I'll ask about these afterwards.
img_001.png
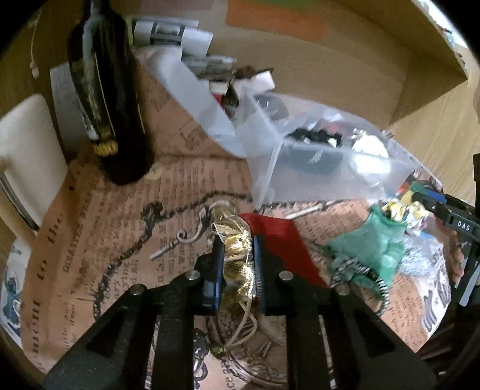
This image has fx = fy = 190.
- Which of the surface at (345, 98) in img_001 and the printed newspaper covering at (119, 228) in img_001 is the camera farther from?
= surface at (345, 98) in img_001
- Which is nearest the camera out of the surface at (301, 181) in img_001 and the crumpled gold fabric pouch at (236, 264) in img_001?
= crumpled gold fabric pouch at (236, 264) in img_001
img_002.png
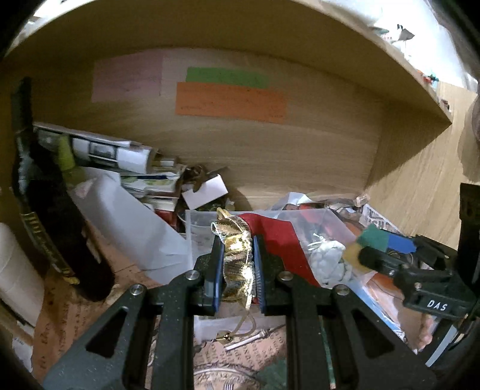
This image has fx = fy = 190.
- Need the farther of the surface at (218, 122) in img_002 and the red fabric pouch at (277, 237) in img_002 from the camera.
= surface at (218, 122) in img_002
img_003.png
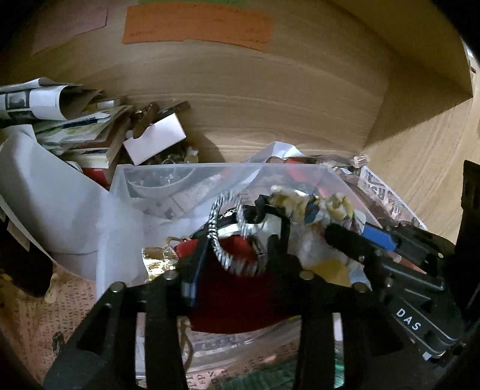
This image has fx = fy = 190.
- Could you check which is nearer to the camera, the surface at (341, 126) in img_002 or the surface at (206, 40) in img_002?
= surface at (206, 40) in img_002
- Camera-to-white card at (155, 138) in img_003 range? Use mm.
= 190
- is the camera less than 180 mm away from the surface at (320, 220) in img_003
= Yes
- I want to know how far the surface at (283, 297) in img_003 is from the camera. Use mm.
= 70
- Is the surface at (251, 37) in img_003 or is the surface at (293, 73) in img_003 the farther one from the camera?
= surface at (293, 73) in img_003
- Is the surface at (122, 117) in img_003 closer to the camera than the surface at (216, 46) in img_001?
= Yes
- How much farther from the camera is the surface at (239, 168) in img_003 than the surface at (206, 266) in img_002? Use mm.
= 102
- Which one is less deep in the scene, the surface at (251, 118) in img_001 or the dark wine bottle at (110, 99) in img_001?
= dark wine bottle at (110, 99) in img_001
